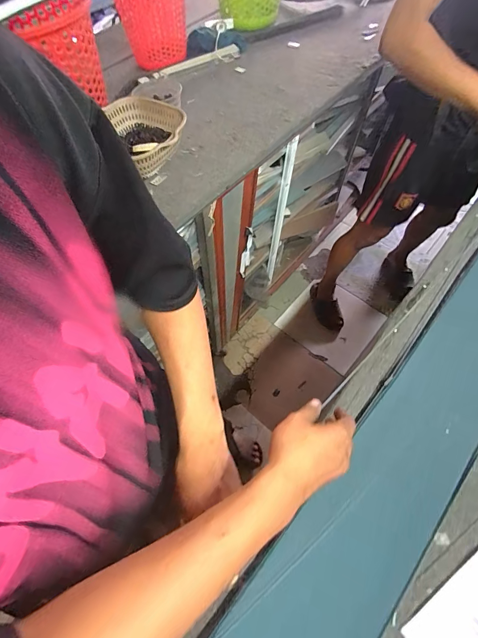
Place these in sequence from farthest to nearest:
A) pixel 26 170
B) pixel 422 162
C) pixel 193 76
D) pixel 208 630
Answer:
pixel 422 162 → pixel 193 76 → pixel 208 630 → pixel 26 170

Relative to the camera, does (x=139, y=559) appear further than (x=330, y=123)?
No

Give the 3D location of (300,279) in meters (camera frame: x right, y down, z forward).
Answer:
(0.323, -0.224, 1.804)

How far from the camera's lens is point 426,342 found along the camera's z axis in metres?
0.628

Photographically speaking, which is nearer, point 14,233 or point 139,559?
point 14,233

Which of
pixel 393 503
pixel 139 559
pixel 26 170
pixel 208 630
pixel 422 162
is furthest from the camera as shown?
pixel 422 162

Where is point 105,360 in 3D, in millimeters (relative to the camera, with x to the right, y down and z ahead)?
(-120, 36, 289)

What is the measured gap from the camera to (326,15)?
39.96 inches

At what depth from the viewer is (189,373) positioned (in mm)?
410

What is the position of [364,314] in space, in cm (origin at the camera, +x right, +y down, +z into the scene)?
(62.6, -3.2, 171.9)

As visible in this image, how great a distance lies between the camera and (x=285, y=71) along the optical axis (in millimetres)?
895

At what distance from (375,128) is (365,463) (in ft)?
5.045

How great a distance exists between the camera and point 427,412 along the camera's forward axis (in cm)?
55.6

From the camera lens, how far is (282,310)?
1721mm

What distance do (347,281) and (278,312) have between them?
17.23 inches

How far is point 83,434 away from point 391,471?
1.470 feet

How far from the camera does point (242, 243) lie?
1.006m

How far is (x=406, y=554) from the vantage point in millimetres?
460

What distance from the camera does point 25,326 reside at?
203 millimetres

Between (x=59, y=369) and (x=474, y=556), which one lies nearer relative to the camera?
(x=59, y=369)

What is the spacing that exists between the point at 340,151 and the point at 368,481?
121.3 centimetres

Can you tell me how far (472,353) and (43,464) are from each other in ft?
2.143

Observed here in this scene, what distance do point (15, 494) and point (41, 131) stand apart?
0.261 metres
